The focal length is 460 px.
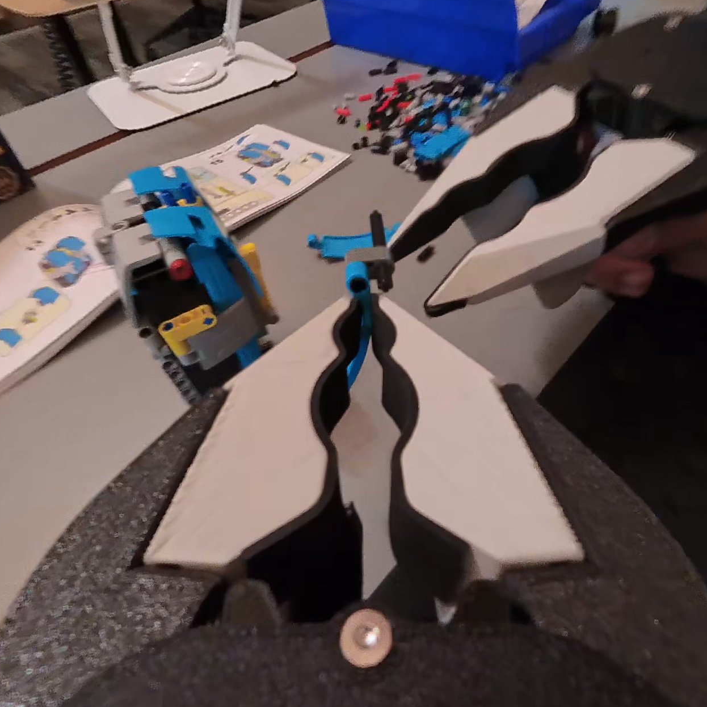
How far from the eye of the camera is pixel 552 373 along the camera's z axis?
0.852ft

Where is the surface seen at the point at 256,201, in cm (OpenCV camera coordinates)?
(-7.9, -12.6, 38.0)

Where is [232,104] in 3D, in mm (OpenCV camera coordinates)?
(-137, -285, 521)

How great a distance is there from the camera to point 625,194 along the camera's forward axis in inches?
5.88

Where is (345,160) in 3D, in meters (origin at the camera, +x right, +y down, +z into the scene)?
(-0.006, -0.179, 0.417)

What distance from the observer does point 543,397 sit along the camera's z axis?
235mm

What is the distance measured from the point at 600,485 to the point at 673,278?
0.259 meters

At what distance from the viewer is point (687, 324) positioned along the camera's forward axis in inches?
9.69

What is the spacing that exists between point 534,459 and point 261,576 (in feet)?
0.156

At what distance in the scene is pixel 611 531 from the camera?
0.066m

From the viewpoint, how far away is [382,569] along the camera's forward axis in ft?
0.676

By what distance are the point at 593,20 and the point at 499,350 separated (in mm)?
534

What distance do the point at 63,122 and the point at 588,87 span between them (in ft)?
1.871

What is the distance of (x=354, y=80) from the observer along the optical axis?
0.536m

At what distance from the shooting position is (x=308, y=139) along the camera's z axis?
455 millimetres

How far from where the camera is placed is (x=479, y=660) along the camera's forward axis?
0.050 m
